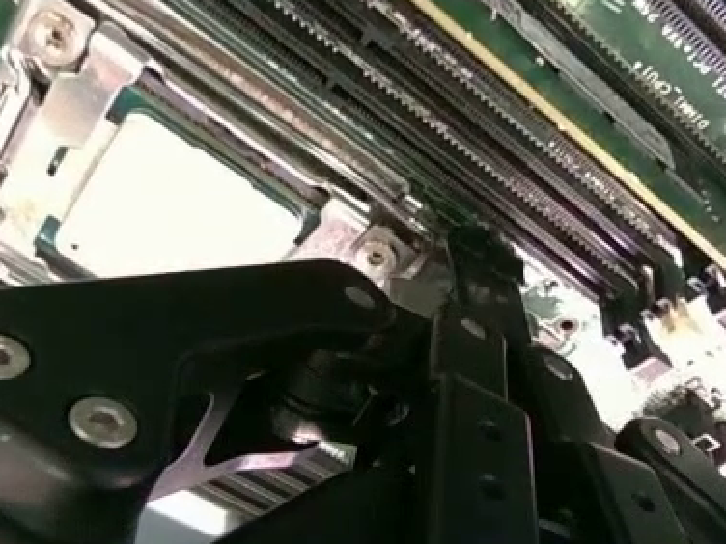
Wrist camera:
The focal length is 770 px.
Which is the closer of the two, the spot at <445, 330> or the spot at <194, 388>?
The spot at <194, 388>.

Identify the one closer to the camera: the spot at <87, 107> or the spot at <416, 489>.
The spot at <416, 489>.

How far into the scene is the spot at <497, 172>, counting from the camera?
About 0.144 m.

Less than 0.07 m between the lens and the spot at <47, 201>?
No.

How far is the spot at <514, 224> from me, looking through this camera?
About 0.149 m.

